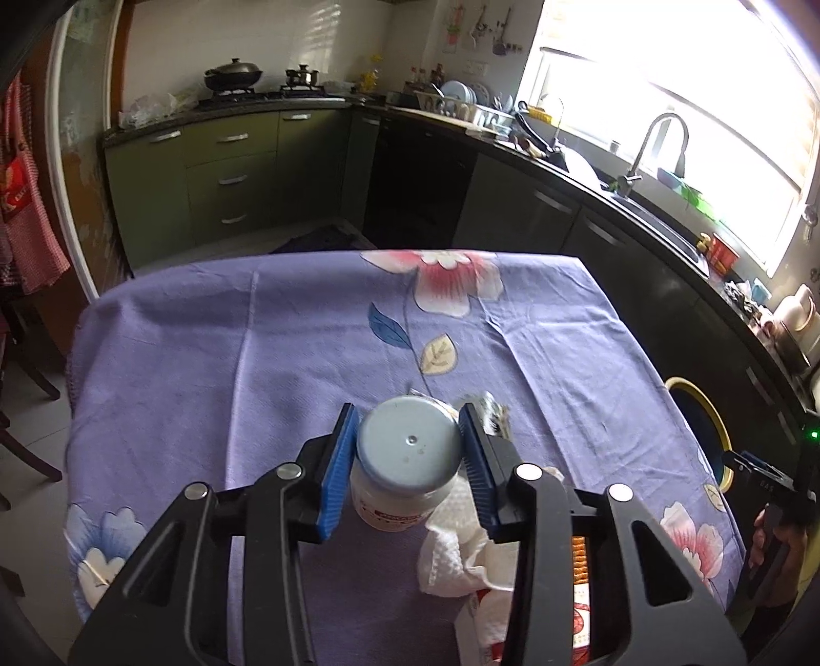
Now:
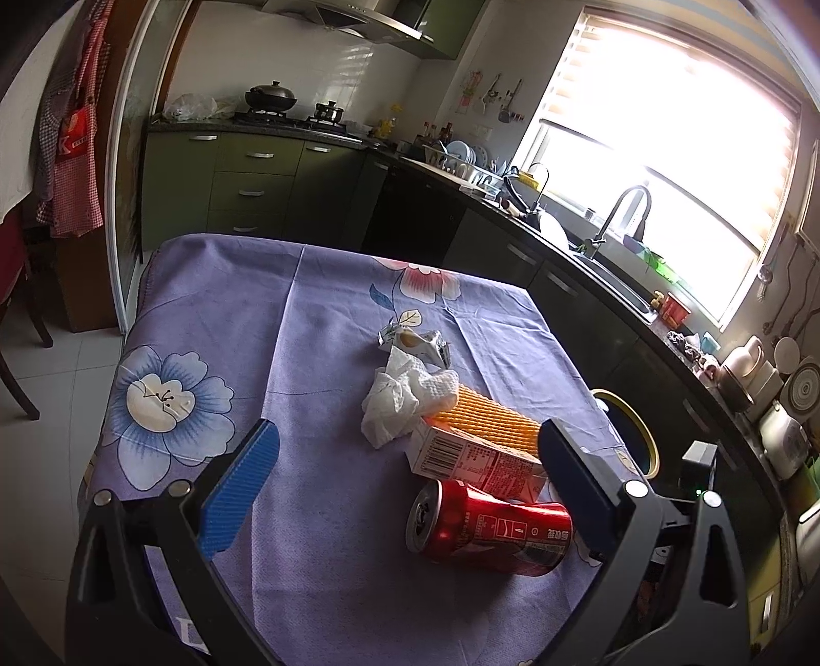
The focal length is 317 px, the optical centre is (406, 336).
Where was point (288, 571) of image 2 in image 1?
out of view
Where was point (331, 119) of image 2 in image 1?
[306, 83]
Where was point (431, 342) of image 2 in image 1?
[480, 429]
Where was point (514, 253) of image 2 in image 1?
[543, 201]
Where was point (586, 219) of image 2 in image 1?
[611, 152]
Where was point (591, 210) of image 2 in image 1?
[615, 143]
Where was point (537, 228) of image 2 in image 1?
[564, 169]
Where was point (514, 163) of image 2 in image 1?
[520, 97]
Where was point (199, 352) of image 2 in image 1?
[132, 506]
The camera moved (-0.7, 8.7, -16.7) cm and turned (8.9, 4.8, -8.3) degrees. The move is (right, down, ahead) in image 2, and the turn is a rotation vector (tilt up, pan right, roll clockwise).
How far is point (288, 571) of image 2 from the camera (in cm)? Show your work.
In image 1: out of view, so can't triangulate
Depth ≈ 15.3 cm
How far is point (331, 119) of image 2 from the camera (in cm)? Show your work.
In image 1: (306, 83)
Lens distortion: too large to triangulate
Depth ≈ 162.2 cm
